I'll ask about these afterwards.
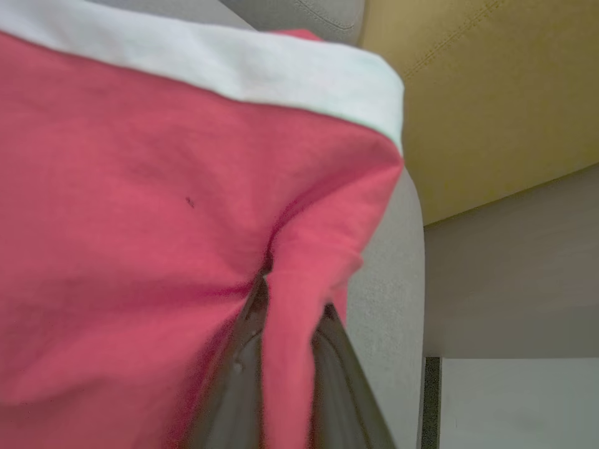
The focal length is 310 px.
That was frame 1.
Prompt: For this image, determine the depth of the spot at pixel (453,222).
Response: The camera is 59.3 centimeters from the spot at pixel (453,222).

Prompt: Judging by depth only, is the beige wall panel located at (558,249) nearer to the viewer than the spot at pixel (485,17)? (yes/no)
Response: No

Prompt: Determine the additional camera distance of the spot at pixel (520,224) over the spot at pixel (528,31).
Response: Around 17.9 centimeters deeper.

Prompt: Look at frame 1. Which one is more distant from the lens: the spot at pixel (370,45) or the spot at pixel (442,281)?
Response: The spot at pixel (442,281) is the farther one.

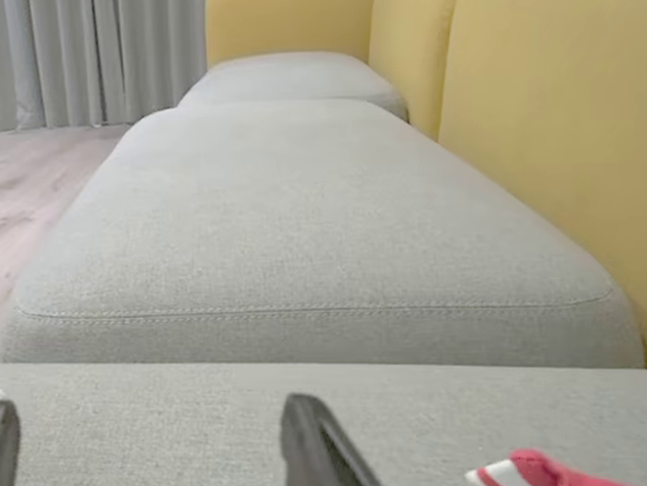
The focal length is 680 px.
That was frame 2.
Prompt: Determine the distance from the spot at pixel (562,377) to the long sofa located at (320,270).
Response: Somewhere around 23.6 centimeters.

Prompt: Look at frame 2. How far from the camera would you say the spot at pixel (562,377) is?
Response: About 41.2 centimeters.

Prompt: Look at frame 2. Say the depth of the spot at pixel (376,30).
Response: 252.6 centimeters, roughly.

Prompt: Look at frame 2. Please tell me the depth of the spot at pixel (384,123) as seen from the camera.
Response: That's 123.4 centimeters.

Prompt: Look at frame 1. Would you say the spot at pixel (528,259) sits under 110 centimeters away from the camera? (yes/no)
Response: Yes

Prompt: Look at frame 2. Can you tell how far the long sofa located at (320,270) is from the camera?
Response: 60.2 centimeters or so.

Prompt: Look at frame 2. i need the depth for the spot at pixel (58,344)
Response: The depth is 53.9 centimeters.

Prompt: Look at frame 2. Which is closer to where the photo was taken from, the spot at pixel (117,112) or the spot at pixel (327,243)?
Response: The spot at pixel (327,243) is in front.

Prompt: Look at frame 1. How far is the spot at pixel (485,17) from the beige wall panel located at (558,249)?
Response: Roughly 32.8 centimeters in a straight line.

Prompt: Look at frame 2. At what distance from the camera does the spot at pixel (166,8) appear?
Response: Around 350.1 centimeters.

